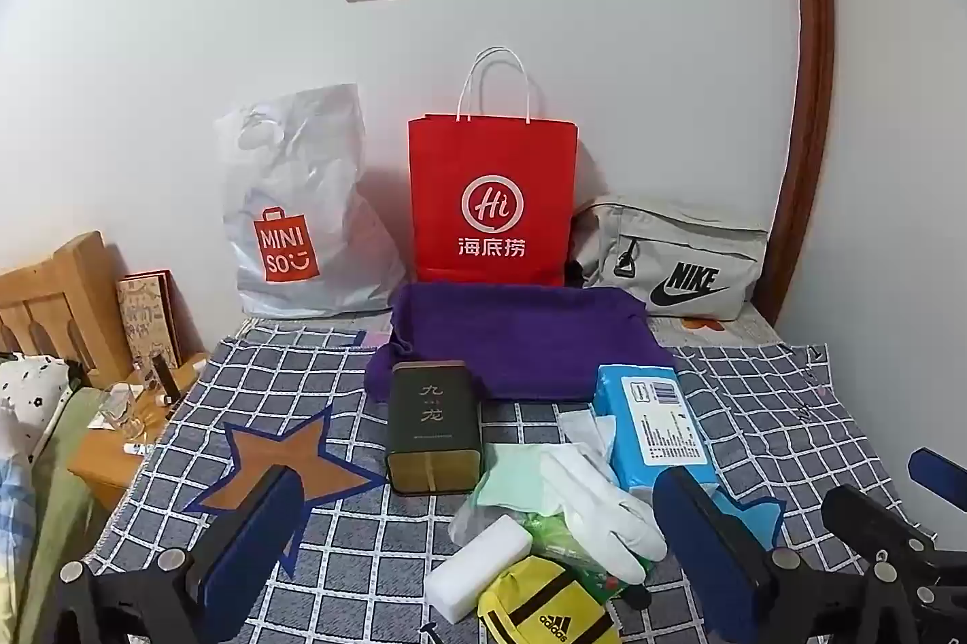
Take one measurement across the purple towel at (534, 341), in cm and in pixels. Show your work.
Actual size ~ 34.3 cm
Edge pixels: (390, 340), (656, 342)
Size in the image = sqrt((656 - 390)**2 + (342 - 340)**2) = 266 px
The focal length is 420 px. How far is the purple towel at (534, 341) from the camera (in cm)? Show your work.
Depth = focal length * actual size / size in the image = 420 * 34.3 / 266 = 54.2 cm
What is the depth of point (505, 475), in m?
0.343
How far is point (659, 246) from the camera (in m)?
0.578
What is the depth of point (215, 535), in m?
0.070
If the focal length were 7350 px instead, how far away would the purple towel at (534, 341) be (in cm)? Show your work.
Depth = focal length * actual size / size in the image = 7350 * 34.3 / 266 = 947.8 cm
